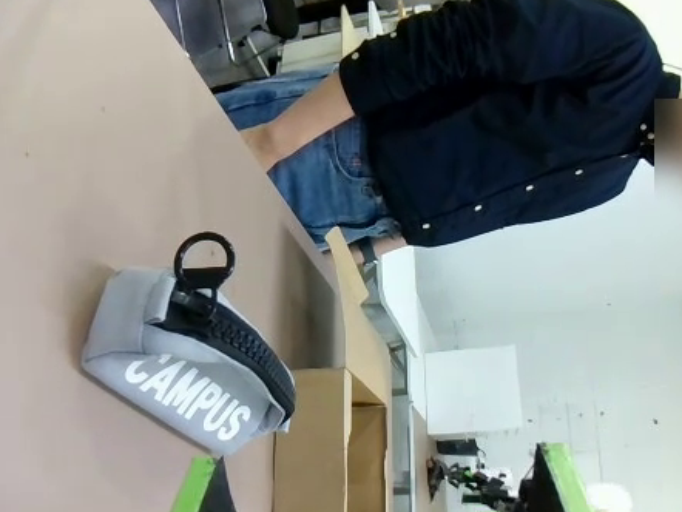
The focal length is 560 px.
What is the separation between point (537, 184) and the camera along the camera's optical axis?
0.84 m

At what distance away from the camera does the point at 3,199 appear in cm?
28.8

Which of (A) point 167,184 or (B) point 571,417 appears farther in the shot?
(B) point 571,417

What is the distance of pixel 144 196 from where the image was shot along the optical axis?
434 mm

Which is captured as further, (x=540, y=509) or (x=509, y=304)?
(x=509, y=304)

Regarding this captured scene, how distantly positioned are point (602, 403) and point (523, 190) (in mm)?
2904

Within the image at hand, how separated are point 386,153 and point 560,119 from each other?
266mm

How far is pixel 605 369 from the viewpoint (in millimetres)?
3278

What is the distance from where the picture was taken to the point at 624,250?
2861 millimetres

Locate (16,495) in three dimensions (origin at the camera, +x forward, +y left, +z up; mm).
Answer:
(260, 186, -134)

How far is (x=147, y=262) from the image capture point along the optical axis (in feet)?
1.42

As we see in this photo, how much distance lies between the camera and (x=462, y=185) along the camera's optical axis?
0.85 metres

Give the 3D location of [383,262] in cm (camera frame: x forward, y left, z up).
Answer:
(141.5, -10.8, -1.7)

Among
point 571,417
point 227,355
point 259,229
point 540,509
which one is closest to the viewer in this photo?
point 540,509

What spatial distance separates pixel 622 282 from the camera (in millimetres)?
3162

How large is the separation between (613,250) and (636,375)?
0.93 meters

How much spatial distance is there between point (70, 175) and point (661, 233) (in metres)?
2.99

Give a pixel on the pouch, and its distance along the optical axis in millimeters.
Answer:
(193, 377), 405 millimeters
